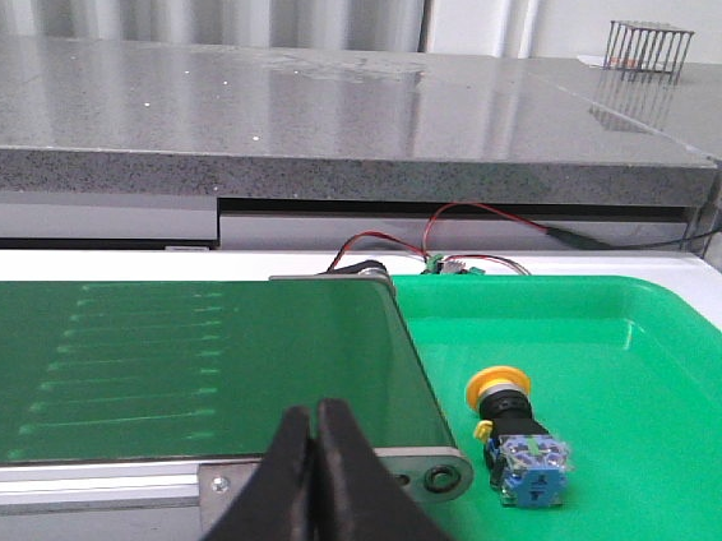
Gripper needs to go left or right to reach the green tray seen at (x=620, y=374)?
right
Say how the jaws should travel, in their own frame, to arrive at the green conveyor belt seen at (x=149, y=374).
left 81 millimeters; down 78 millimeters; forward 170 millimeters
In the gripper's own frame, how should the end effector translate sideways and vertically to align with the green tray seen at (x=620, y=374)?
right 206 millimeters; down 140 millimeters
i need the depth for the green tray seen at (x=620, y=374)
roughly 431 millimeters
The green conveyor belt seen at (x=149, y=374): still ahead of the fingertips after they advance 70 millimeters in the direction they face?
yes
